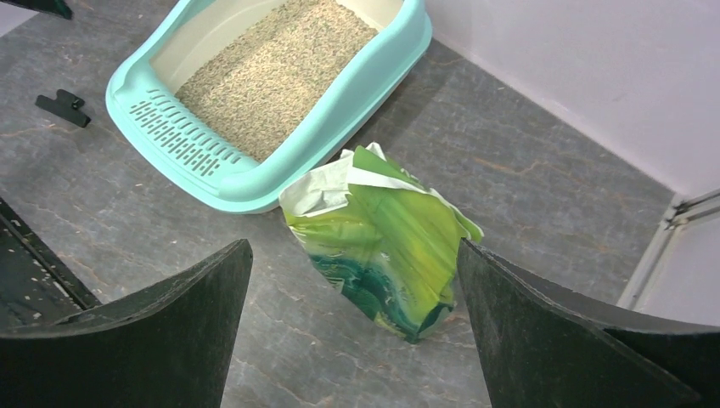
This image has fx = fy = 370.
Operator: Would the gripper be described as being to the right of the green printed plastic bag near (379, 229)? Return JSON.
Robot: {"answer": false}
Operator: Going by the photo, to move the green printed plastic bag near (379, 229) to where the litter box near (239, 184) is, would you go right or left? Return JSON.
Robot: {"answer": "left"}
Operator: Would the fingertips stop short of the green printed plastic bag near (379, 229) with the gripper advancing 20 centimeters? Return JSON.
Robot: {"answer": false}
